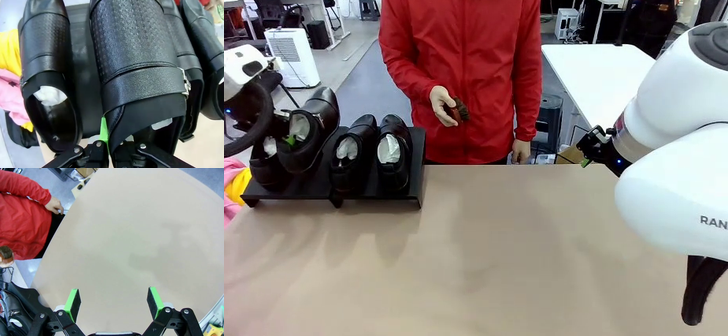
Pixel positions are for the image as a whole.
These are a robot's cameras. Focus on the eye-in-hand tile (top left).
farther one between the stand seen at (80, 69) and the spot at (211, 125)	The spot at (211, 125).
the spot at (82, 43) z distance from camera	23 cm.
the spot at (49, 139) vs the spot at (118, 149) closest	The spot at (118, 149).
